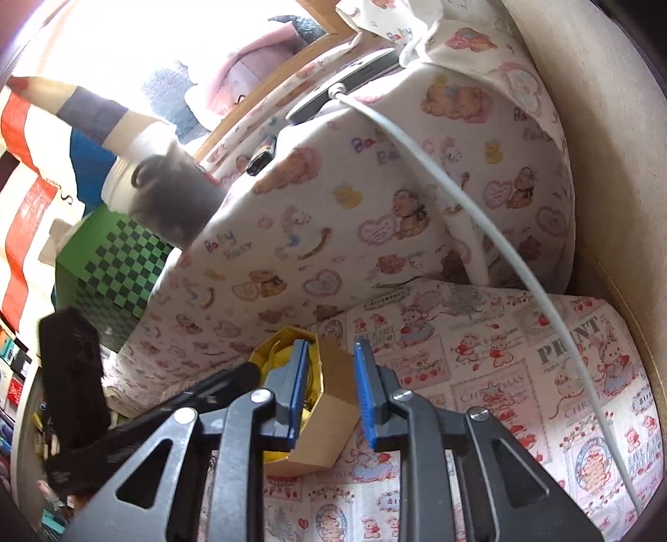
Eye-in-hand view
**Question:** Which side of centre would the green checkered box near (119, 247) appear on in a copy of this photo wrongly mirrored left-to-right once, left or right?
**Answer:** Right

**Question:** Because of the green checkered box near (119, 247), which side of the frame is the safe lane, right or left?
**Answer:** Right

